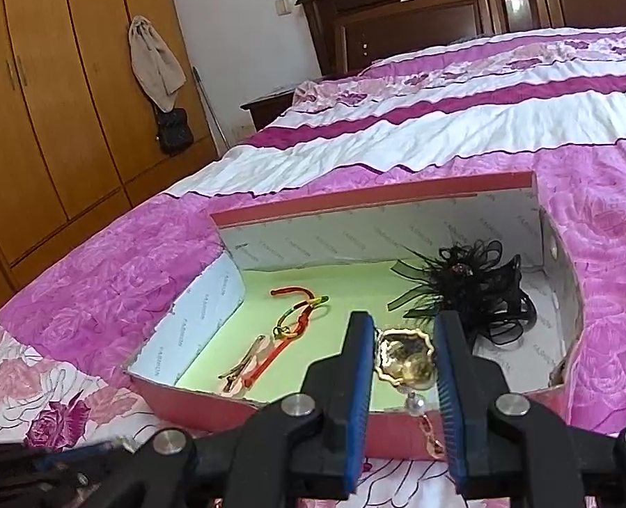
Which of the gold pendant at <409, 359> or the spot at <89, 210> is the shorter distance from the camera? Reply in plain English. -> Between the gold pendant at <409, 359> and the spot at <89, 210>, the lens is nearest to the gold pendant at <409, 359>.
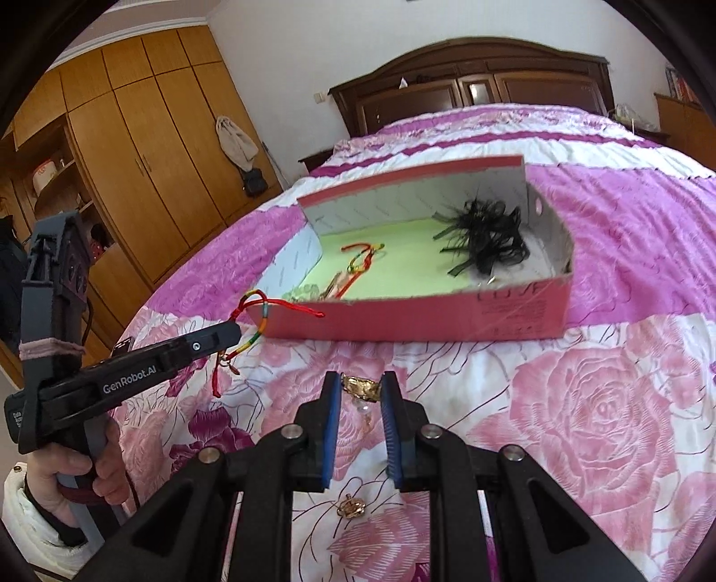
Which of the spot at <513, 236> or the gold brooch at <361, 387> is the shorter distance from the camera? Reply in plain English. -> Between the spot at <513, 236> and the gold brooch at <361, 387>, the lens is nearest to the gold brooch at <361, 387>.
